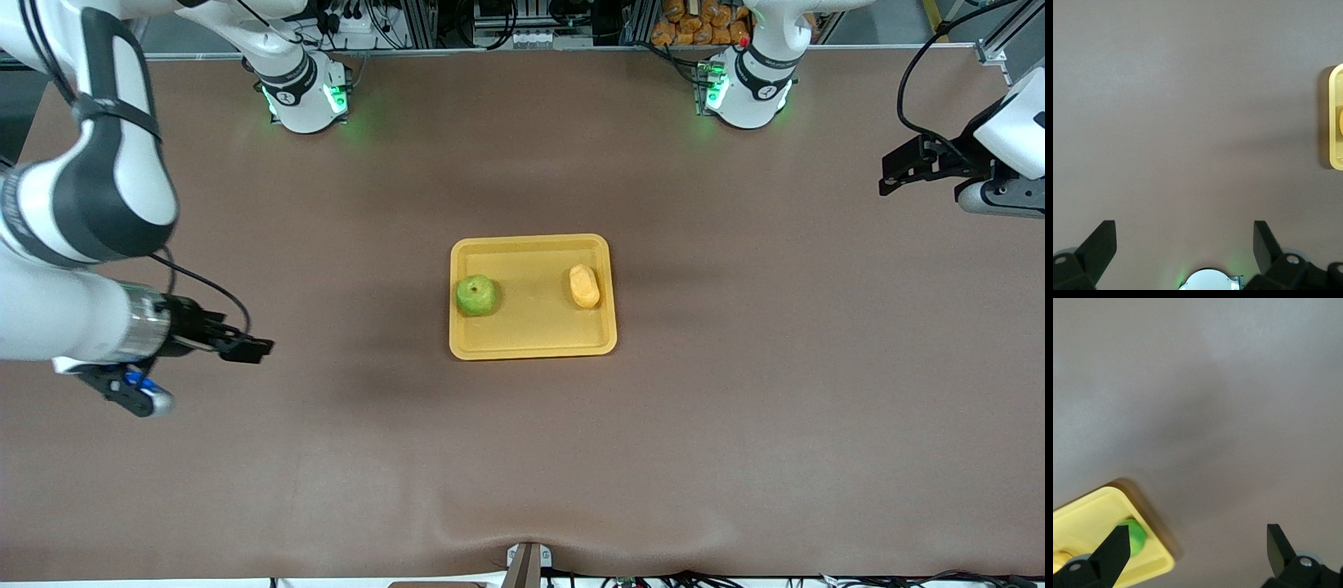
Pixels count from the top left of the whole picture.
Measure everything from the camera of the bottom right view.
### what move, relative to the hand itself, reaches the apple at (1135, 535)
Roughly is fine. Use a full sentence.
The TCP reaches the apple at (1135, 535) after a tool-frame translation of 16 centimetres left, 19 centimetres down and 34 centimetres forward.

